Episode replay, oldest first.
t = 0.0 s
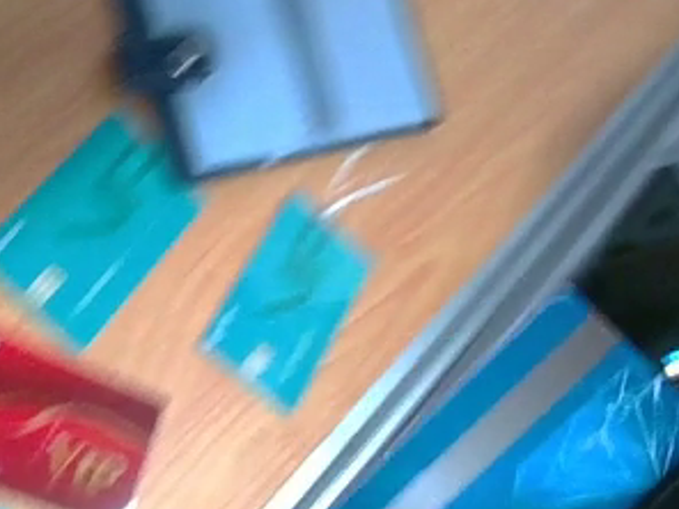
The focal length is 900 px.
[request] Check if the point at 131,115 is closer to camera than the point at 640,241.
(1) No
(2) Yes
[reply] (2) Yes
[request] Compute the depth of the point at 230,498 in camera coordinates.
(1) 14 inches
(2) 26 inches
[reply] (1) 14 inches
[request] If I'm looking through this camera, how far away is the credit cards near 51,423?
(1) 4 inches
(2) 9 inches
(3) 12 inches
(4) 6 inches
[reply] (3) 12 inches
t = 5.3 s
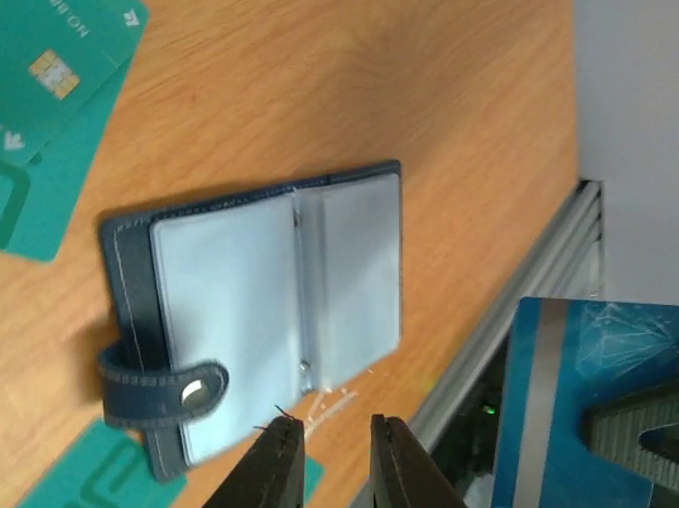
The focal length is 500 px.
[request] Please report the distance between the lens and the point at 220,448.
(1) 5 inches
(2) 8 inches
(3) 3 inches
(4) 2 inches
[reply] (2) 8 inches
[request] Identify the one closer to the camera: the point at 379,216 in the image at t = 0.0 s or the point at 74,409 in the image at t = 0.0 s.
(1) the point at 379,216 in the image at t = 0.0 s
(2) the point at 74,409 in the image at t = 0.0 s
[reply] (2) the point at 74,409 in the image at t = 0.0 s
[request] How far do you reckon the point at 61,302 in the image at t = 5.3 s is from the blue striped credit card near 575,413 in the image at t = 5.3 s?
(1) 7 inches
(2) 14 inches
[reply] (1) 7 inches
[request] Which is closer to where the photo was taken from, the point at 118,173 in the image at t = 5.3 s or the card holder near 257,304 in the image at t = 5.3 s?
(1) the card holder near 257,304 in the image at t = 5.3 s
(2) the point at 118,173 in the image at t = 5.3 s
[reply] (2) the point at 118,173 in the image at t = 5.3 s
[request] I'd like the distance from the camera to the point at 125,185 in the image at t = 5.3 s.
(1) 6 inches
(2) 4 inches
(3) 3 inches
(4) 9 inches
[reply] (1) 6 inches
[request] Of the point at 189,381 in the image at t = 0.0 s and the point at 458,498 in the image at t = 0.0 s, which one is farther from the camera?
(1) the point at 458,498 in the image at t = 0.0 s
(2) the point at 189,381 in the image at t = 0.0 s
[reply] (2) the point at 189,381 in the image at t = 0.0 s
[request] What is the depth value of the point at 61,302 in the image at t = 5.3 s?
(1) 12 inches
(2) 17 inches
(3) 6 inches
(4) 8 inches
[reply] (3) 6 inches
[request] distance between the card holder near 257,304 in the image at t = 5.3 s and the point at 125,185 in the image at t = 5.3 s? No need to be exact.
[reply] 3 inches
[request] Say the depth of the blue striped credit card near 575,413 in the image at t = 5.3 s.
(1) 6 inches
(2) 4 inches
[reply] (1) 6 inches
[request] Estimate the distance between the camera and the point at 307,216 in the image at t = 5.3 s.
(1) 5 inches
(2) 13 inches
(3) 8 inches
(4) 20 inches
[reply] (3) 8 inches
